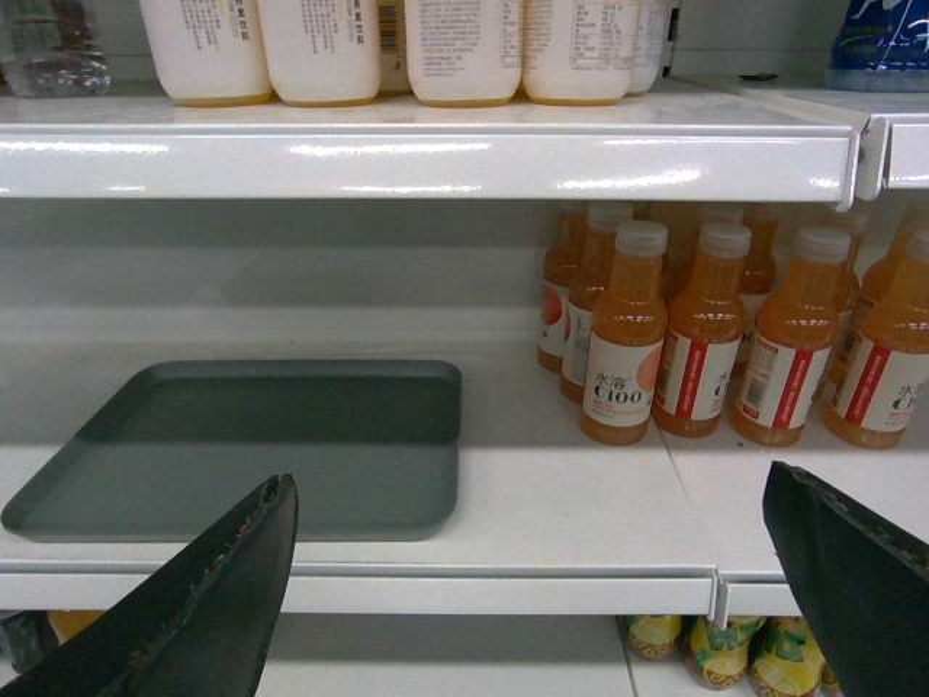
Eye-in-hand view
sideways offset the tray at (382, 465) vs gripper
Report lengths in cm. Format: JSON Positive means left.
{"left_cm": 9.3}
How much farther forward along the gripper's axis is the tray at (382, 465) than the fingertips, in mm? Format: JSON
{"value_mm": 309}
